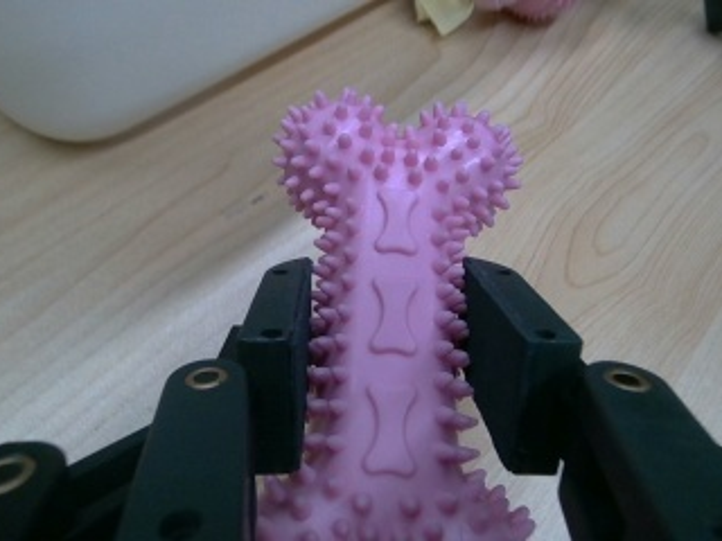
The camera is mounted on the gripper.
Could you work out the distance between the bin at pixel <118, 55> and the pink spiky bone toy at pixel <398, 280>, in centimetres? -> 13.5 cm.
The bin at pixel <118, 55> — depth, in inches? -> 6.2 in.
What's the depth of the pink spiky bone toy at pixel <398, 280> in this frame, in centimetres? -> 8.3 cm.
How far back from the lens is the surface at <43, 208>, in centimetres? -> 17.2 cm.
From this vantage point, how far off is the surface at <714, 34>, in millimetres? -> 294 mm.
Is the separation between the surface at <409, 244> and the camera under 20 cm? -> Yes.
